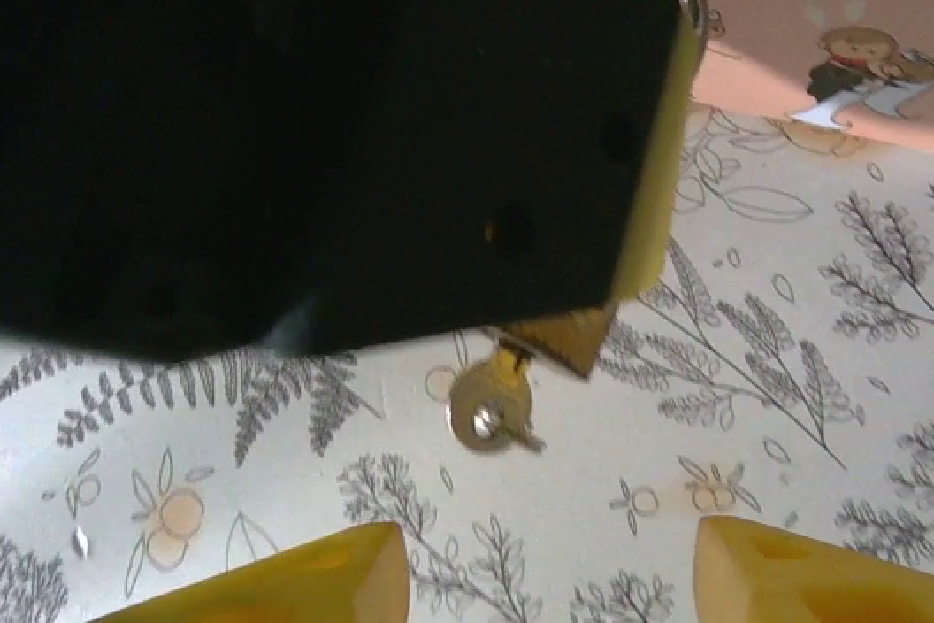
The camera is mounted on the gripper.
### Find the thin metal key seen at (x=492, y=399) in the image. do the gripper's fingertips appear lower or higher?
lower

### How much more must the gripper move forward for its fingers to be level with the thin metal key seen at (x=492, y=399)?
0.7 inches

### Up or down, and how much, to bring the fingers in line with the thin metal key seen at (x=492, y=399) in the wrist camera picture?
0.6 inches up

